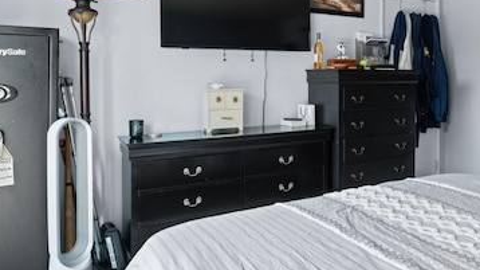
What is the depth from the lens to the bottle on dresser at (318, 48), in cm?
365.6
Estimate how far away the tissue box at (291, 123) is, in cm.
337.1
